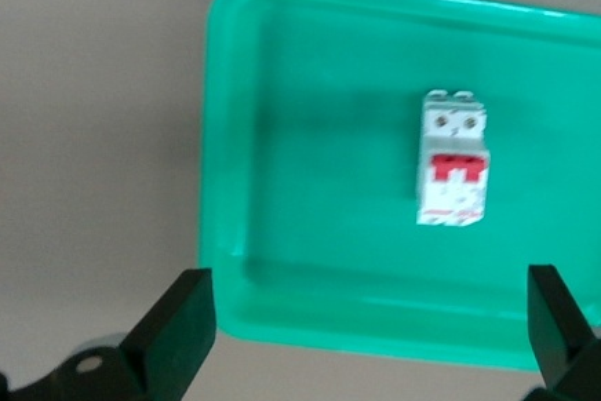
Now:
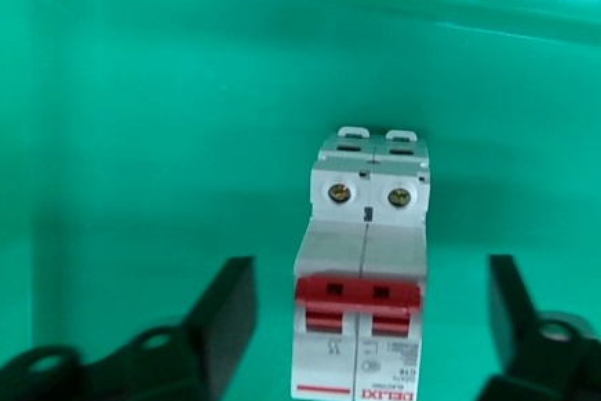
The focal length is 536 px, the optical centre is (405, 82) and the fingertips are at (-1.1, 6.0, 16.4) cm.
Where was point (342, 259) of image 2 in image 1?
[449, 149]
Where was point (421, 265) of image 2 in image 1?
[485, 150]
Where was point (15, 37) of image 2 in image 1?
[251, 43]
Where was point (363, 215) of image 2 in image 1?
[453, 131]
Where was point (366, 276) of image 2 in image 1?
[462, 155]
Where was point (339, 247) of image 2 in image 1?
[445, 144]
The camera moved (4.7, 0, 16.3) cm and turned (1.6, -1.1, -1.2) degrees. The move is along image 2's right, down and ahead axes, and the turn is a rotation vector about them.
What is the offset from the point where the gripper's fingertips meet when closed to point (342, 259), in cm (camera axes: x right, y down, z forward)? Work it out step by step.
In image 1: (449, 149)
Lens distortion: small
With the camera's turn undone = (449, 149) rotated by (-1.6, 1.1, 1.2) degrees = (458, 165)
Disparity in x = 458 - 342 = 116 px
Pixels from centre = 458 - 405 = 53 px
Depth = (focal length × move right - pixels from centre × move ahead) / disparity = (536 × 4.7 - 53 × 16.3) / 116 = (2519.2 - 863.9) / 116 = 1655.3 / 116 = 14.3 cm
Right of the camera = (x - centre x) × depth / focal length = (342 - 405) × 14.3 / 536 = -1.7 cm
Down from the camera = (y - centre y) × depth / focal length = (259 - 82) × 14.3 / 536 = 4.7 cm
Offset = (right, down, depth) - fingertips = (-1.7, 4.7, 14.3) - (-1.1, 6.0, 16.4) = (-0.6, -1.3, -2.1) cm
Is that point where the fingertips would close? maybe
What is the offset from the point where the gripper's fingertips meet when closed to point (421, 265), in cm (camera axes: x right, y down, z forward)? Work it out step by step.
In image 1: (485, 150)
Lens distortion: small
With the camera's turn undone = (485, 150) rotated by (-1.6, 1.1, 1.2) degrees = (494, 167)
Disparity in y = 167 - 265 = -98 px
Pixels from centre = 167 - 82 = 85 px
Depth = (focal length × move down - pixels from centre × move ahead) / disparity = (536 × 0 - 85 × 16.3) / (-98) = (0 - 1385.5) / (-98) = -1385.5 / (-98) = 14.1 cm
Right of the camera = (x - centre x) × depth / focal length = (421 - 405) × 14.1 / 536 = 0.4 cm
Down from the camera = (y - centre y) × depth / focal length = (265 - 82) × 14.1 / 536 = 4.8 cm
Offset = (right, down, depth) - fingertips = (0.4, 4.8, 14.1) - (-1.1, 6.0, 16.4) = (1.5, -1.2, -2.3) cm
Is that point where the fingertips would close? maybe
